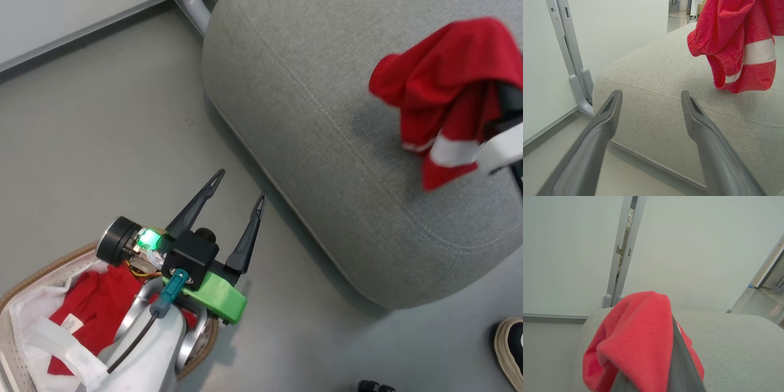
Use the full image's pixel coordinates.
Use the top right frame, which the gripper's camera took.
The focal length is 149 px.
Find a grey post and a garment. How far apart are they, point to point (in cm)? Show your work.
Grey post: at (574, 70), depth ≈ 66.7 cm
Garment: at (738, 34), depth ≈ 23.2 cm
Offset across the image ≈ 47.4 cm
Depth offset = 66.7 - 23.2 = 43.5 cm
Total distance = sqrt(offset across the image^2 + depth offset^2) = sqrt(47.4^2 + 43.5^2) = 64.3 cm
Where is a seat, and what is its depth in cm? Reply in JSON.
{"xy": [665, 110], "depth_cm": 34.4}
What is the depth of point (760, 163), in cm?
27.8
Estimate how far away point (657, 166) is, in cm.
45.3
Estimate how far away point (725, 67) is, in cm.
25.8
